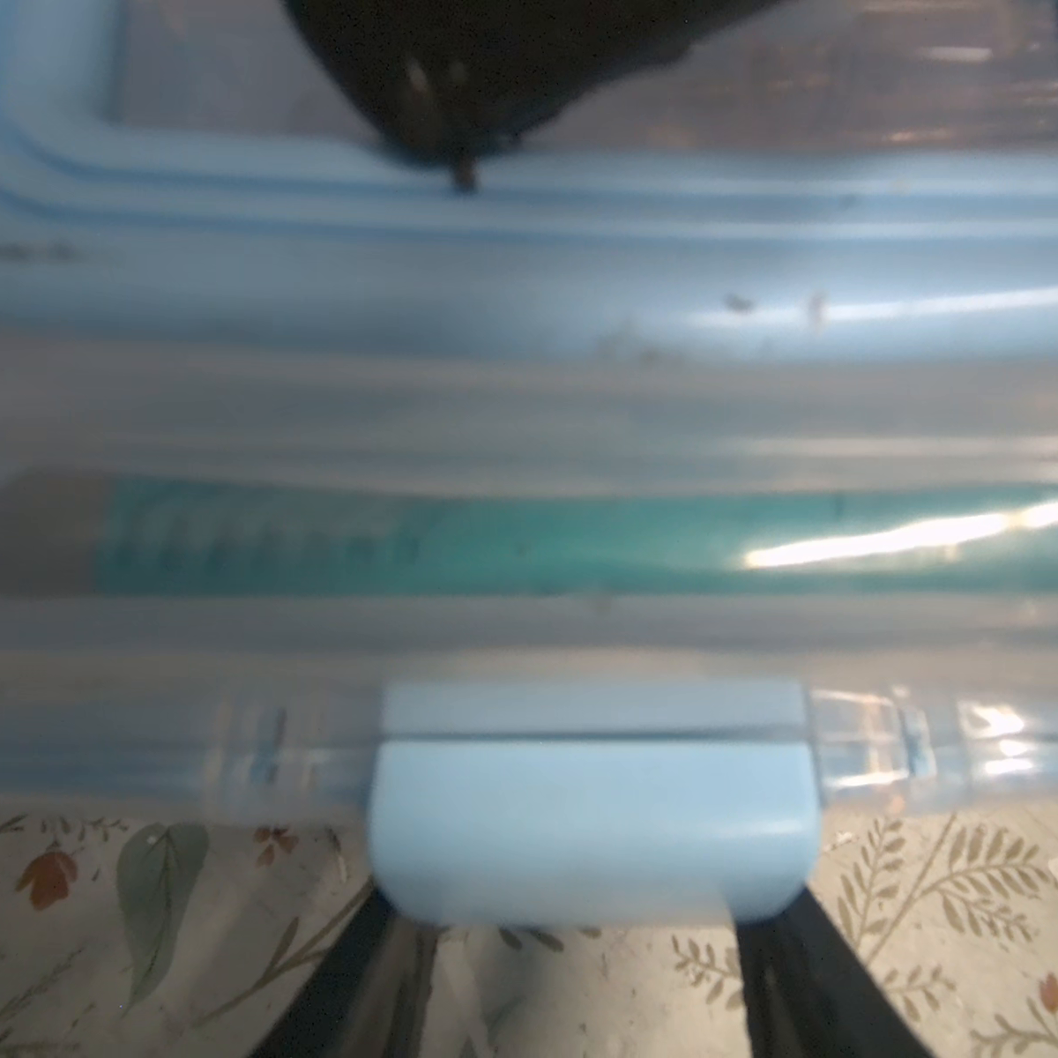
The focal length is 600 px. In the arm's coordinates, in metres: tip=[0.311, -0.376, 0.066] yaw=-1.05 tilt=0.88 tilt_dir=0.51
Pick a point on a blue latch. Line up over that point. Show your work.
Blue latch: at (592, 824)
Going straight down, the gripper lands at: (579, 873)
Error right in the image ~ 0.001 m
Error up in the image ~ 0.008 m
Image right, in the arm's axes = (cos(yaw), sin(yaw)) = (cos(-1.05), sin(-1.05)) = (0.498, -0.867)
Image up, in the arm's axes = (-sin(yaw), cos(yaw)) = (0.867, 0.498)
Move = error right * image right + error up * image up = 0.001 * (0.498, -0.867) + 0.008 * (0.867, 0.498) = (0.007, 0.003) m
Target = tip + move = (0.311, -0.376) + (0.007, 0.003) = (0.318, -0.373) m
Distance to move = sqrt(0.007**2 + 0.003**2) = 0.008 m
Lined up before moving (within 0.02 m)? 0.008 < 0.02, so yes
